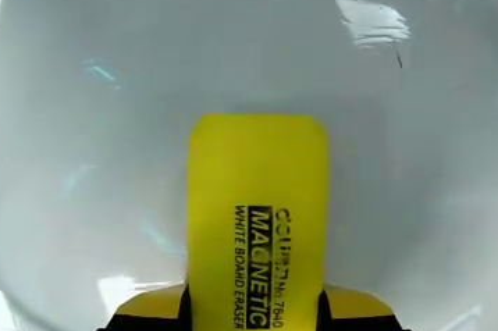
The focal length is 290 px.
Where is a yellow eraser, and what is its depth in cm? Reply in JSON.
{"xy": [256, 167], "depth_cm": 9.2}
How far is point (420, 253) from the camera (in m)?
0.121
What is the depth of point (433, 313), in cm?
11.6
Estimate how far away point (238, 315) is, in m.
0.088
